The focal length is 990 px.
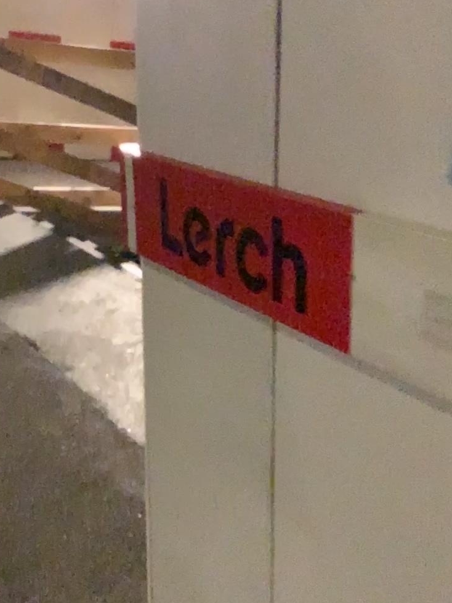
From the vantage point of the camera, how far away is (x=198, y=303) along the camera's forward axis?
1.30 m

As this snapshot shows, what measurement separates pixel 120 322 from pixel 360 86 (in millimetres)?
3097

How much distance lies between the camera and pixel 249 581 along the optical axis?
1315 millimetres

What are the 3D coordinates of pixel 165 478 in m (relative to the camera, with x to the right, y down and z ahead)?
(-0.09, 0.26, 1.48)

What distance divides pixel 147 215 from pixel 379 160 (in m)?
0.50

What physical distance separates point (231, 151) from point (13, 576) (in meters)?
1.51

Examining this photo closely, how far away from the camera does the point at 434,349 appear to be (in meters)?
0.75

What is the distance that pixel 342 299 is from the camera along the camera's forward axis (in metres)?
1.04

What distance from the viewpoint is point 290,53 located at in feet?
3.41

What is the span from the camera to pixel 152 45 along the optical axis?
1304mm

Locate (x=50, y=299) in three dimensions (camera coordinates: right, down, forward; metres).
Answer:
(-0.76, -0.01, 4.27)

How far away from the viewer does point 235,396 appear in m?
1.27

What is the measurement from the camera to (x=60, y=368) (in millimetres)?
3547

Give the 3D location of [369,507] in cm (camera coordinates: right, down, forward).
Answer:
(15, 21, 104)

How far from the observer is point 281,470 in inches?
46.9
